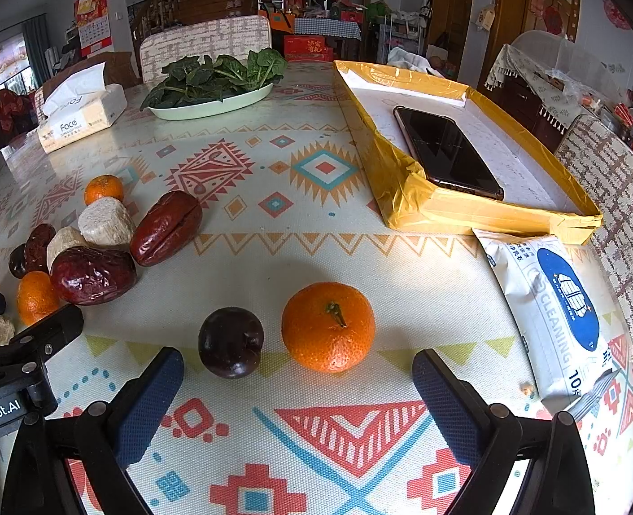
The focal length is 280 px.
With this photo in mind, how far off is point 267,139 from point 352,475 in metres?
0.248

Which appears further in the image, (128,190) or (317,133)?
(317,133)

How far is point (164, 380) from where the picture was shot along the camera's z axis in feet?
0.271

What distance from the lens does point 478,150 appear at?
0.253 m

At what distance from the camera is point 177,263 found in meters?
0.140

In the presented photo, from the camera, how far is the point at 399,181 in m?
0.139

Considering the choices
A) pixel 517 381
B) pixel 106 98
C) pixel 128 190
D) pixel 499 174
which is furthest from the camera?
pixel 106 98

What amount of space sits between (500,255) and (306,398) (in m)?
0.132

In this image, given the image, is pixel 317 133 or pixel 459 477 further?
pixel 317 133

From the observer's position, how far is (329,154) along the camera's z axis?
21.7 cm

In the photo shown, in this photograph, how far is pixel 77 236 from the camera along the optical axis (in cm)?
11.4

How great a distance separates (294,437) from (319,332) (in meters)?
0.045

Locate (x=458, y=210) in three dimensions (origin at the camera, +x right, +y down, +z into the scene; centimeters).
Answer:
(7.9, -2.6, 13.7)

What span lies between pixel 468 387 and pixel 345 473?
0.185ft

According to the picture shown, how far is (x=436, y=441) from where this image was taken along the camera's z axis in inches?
3.52

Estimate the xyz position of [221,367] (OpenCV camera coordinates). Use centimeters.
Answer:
(-3.5, 4.1, 9.2)

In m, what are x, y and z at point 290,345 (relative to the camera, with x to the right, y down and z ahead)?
(-0.010, 0.033, 0.098)

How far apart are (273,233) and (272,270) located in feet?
0.089

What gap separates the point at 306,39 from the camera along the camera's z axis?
1521 mm

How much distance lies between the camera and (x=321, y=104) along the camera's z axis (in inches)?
11.67

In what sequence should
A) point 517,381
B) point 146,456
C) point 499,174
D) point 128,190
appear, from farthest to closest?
point 499,174 > point 128,190 > point 517,381 > point 146,456

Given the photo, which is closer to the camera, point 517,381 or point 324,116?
point 517,381

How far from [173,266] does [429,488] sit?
16.8cm
